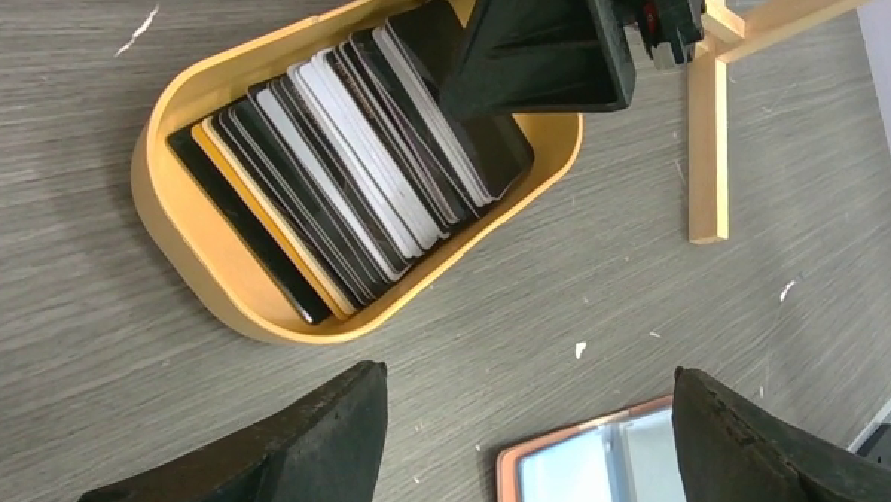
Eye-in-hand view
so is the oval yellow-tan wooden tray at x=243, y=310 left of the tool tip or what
yes
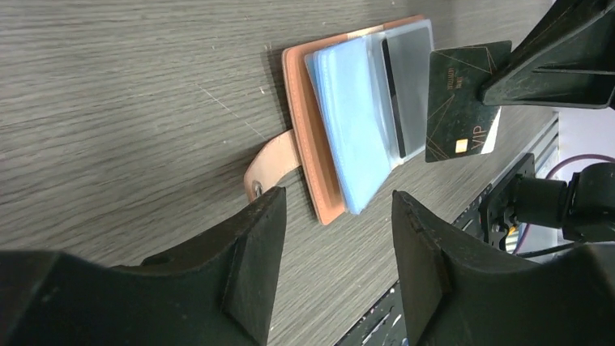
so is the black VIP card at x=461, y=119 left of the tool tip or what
no
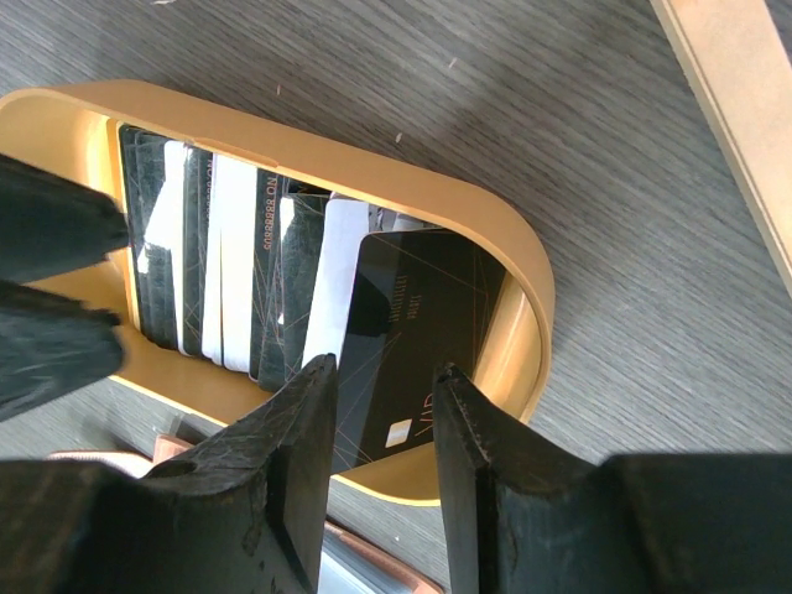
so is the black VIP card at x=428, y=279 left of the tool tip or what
no
